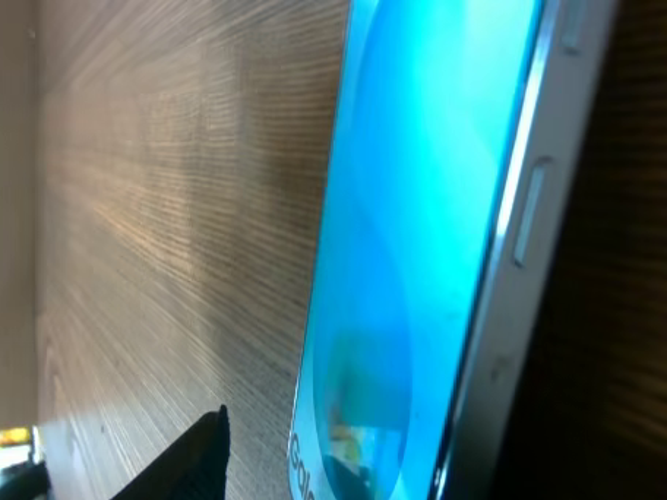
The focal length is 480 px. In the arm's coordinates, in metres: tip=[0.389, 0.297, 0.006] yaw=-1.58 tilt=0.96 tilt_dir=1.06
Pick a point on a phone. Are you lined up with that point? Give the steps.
Phone: pixel (468, 73)
Going straight down, the gripper lands at: (328, 433)
Gap right in the picture ≈ 0.035 m
Gap up in the picture ≈ 0.060 m
Picture right, in the arm's axes = (cos(yaw), sin(yaw)) = (cos(-1.58), sin(-1.58)) = (-0.009, -1.000)
Picture up, in the arm's axes = (-sin(yaw), cos(yaw)) = (1.000, -0.009)
Move = gap right × picture right + gap up × picture up = 0.035 × (-0.009, -1.000) + 0.060 × (1.000, -0.009) = (0.060, -0.036) m
Goal = tip + move = (0.389, 0.297) + (0.060, -0.036) = (0.449, 0.261) m
Length of the move = √(0.060² + (-0.036)²) = 0.070 m
Lined up (within 0.02 m)? 0.070 ≥ 0.02, so no
